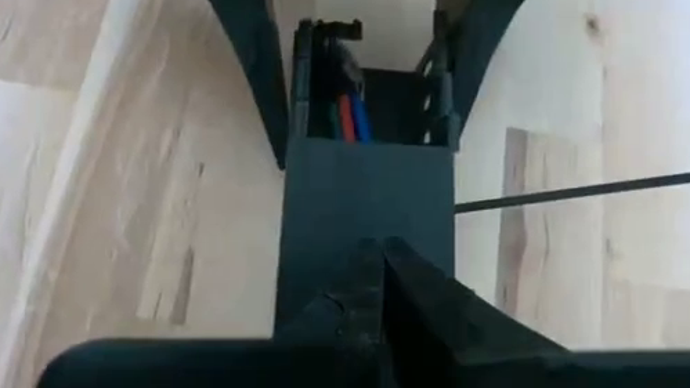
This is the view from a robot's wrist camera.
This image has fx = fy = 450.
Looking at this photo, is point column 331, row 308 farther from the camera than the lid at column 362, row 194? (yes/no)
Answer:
No
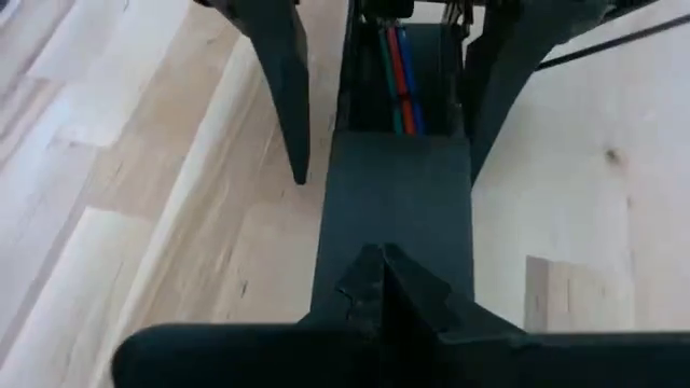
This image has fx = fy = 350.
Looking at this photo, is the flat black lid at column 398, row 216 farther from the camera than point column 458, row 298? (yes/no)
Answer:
Yes
